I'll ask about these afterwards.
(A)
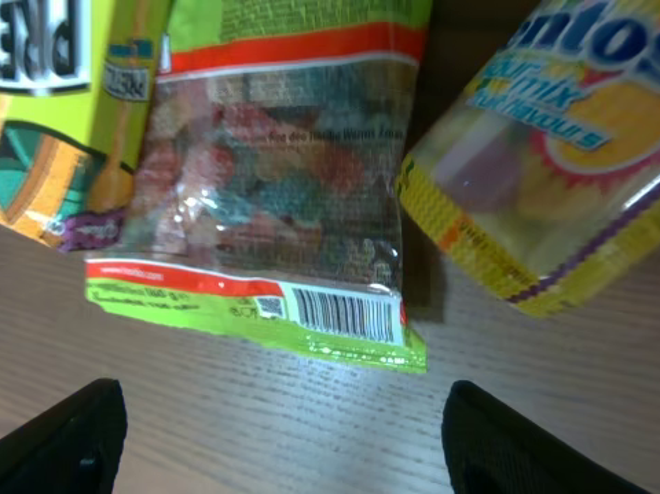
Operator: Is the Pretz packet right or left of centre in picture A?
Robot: left
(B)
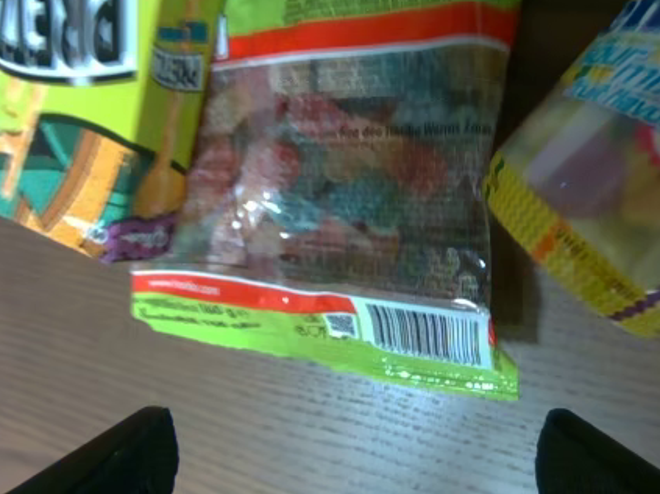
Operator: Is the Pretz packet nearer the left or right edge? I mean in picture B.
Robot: left
